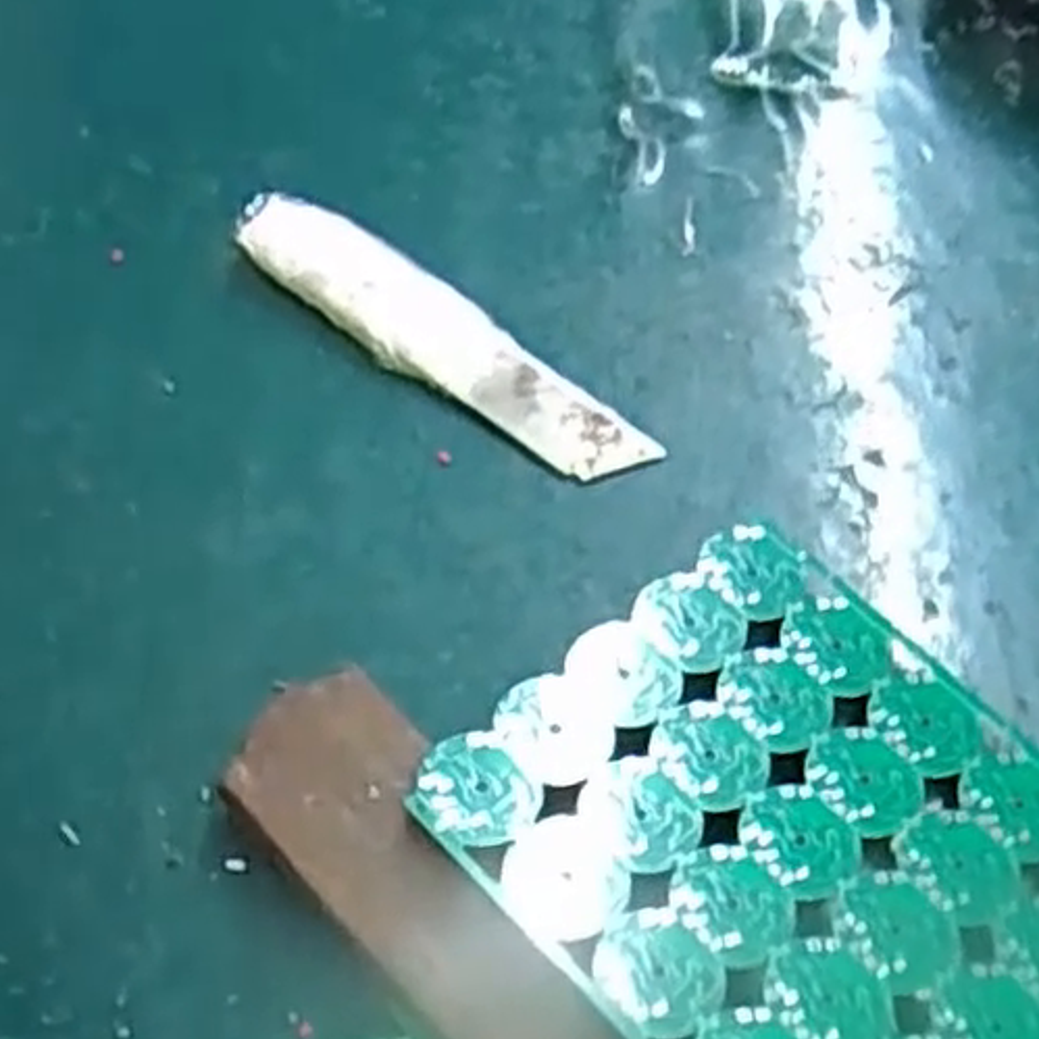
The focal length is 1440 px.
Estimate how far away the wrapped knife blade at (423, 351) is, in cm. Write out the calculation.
Opposite edges: (242, 210), (633, 469)
Physical size ≈ 10.2 cm
Apparent size = √((633 − 242)² + (469 − 210)²) = 469 px
Distance = focal length × physical size ÷ apparent size = 1440 × 10.2 ÷ 469 = 31.3 cm
